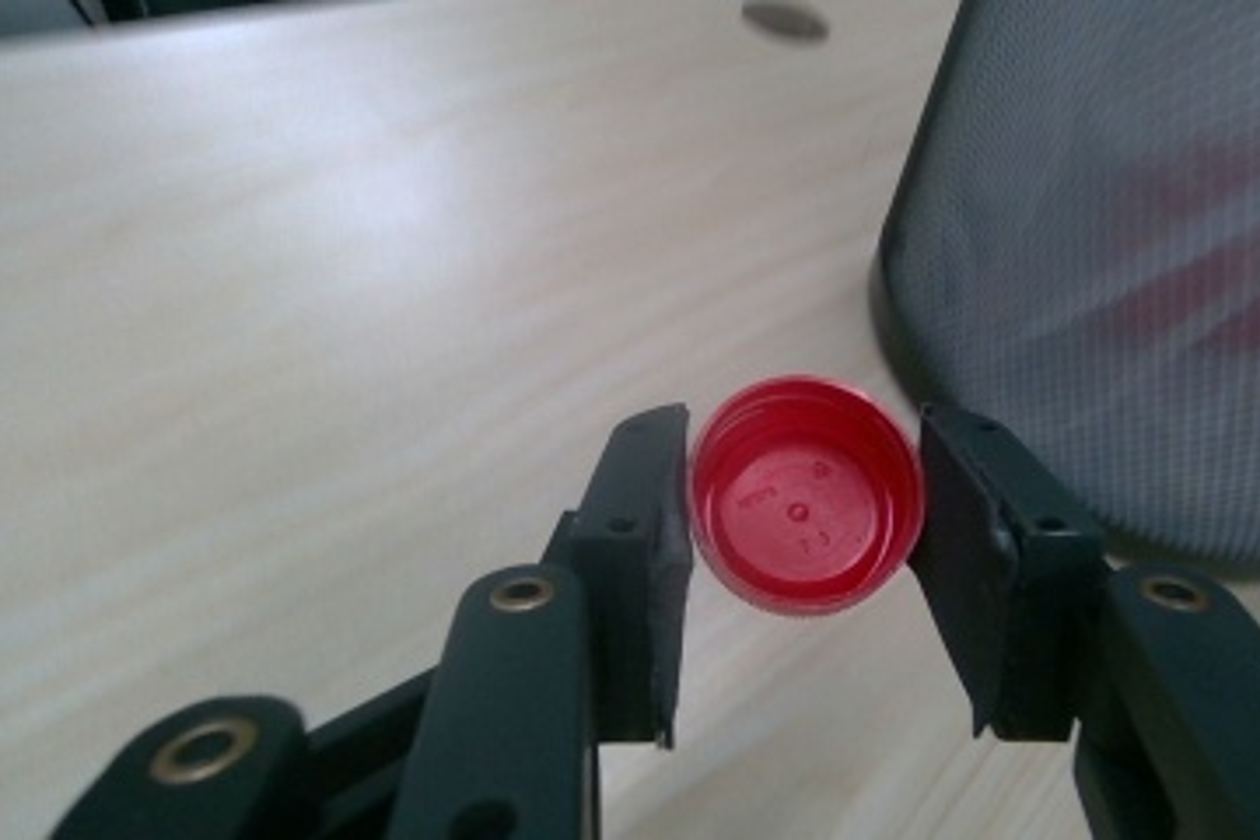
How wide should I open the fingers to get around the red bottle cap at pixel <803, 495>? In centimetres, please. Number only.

2.8

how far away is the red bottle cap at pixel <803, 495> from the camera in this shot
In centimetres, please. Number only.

9.5

